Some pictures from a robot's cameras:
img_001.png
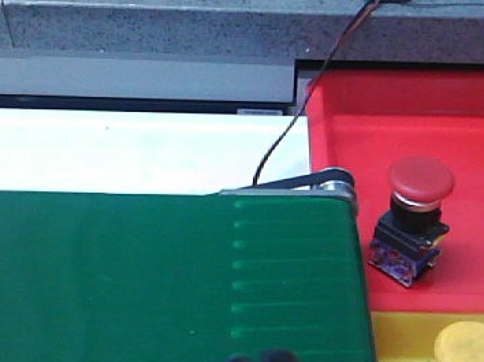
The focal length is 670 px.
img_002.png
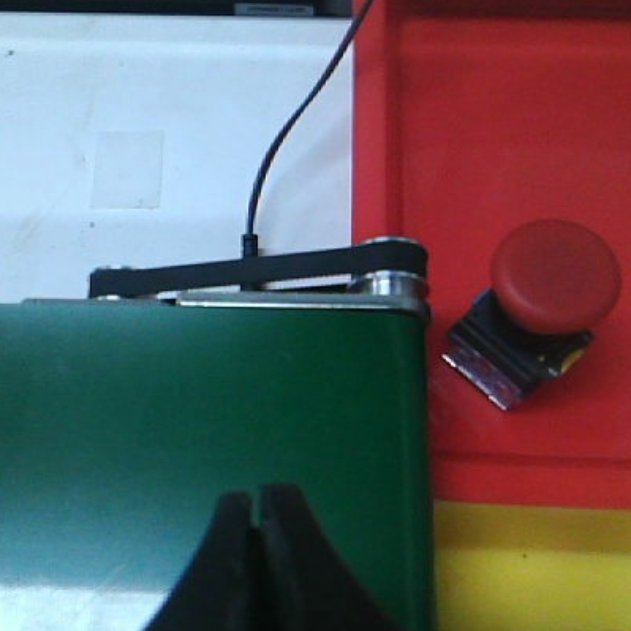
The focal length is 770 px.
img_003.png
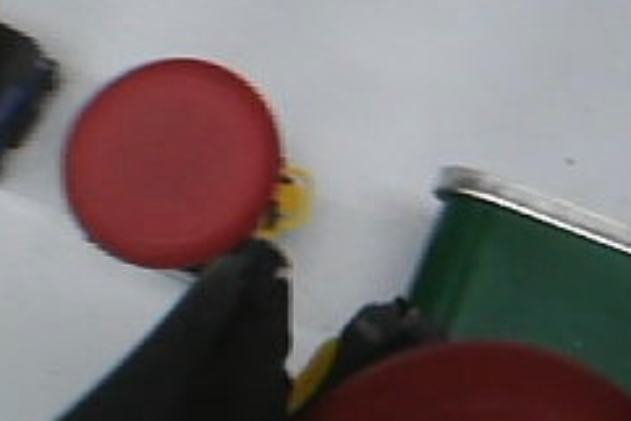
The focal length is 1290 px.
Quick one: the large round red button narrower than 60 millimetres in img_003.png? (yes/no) yes
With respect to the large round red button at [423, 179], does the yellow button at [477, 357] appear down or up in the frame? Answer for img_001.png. down
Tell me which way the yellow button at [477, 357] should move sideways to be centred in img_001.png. left
